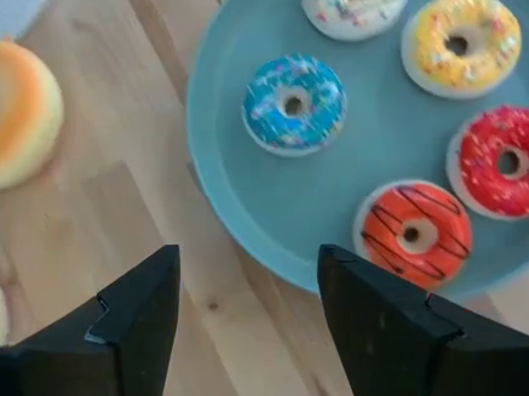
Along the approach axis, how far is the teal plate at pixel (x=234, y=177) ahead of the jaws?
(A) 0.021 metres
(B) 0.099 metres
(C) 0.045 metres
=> (B) 0.099 metres
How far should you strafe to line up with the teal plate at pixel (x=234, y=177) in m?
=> left 0.003 metres
